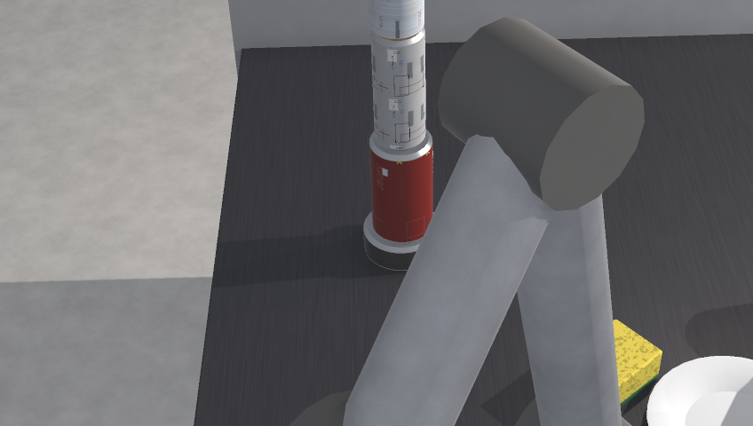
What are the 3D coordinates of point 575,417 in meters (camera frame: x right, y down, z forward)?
(0.152, 0.156, 0.963)

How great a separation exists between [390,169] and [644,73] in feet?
1.668

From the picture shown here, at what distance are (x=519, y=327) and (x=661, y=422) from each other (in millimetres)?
186

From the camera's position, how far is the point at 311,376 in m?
1.277

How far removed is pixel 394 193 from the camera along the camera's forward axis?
1321 millimetres

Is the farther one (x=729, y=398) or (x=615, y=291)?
(x=615, y=291)

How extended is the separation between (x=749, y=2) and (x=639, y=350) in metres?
0.655

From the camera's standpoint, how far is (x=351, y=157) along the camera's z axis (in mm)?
1541

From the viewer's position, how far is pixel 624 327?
1262 millimetres

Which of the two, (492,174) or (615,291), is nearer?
(492,174)

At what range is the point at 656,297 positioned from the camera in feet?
4.419

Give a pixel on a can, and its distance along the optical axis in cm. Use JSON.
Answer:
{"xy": [401, 190], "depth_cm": 131.6}

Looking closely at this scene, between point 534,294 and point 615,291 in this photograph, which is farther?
point 615,291

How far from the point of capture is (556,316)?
2.847 ft

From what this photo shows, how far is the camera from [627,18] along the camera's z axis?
66.92 inches

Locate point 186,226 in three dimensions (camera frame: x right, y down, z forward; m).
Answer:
(-0.386, 0.028, 2.562)

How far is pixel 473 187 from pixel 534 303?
0.155m

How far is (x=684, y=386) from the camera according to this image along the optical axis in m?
1.239
